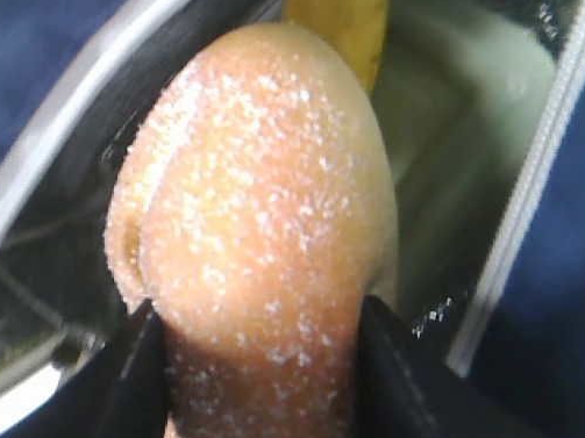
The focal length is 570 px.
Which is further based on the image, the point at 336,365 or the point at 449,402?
the point at 336,365

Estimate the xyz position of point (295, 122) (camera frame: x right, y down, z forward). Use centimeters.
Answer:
(0.1, -1.8, 10.4)

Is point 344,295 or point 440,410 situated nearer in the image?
point 440,410

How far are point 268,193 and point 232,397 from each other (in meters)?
0.04

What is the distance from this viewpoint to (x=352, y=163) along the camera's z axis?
0.11m

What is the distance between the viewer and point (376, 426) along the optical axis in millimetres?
96

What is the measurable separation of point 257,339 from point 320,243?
0.065ft

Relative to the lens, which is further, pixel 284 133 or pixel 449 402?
pixel 284 133

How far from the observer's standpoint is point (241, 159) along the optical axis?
0.10m

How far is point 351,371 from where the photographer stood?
10.7cm

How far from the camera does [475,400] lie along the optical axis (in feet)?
0.27

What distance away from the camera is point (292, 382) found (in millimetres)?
100

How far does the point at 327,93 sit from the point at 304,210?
2.4 cm

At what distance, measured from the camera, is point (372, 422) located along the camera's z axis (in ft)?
0.32

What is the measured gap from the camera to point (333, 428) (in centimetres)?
10.4

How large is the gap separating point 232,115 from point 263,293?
1.29 inches

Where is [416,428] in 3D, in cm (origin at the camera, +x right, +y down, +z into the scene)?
(1.6, 2.7, 7.6)
